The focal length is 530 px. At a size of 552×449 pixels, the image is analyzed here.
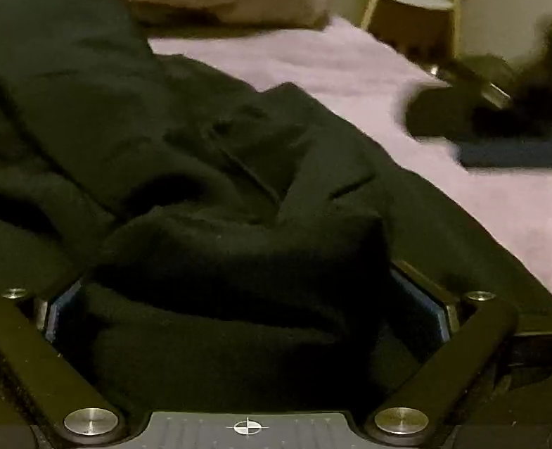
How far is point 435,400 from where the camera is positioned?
2.74 inches

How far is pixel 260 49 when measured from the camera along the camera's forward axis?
0.605 meters

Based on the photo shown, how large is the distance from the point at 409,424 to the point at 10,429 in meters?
0.052

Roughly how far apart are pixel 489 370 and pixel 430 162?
395 mm

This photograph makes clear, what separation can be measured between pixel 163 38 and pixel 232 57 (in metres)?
0.095

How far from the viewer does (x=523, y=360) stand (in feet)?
0.286

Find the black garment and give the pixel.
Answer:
(117,127)

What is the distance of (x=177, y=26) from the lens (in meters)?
0.639

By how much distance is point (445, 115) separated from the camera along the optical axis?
14.6 cm

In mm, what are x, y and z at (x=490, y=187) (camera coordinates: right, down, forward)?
(191, -27, 437)

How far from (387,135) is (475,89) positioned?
0.355 meters

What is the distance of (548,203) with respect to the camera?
42.9cm

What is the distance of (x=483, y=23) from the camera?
187.2cm

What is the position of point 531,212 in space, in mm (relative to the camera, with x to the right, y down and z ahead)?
(223, -3, 417)

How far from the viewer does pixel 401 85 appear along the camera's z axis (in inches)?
23.43
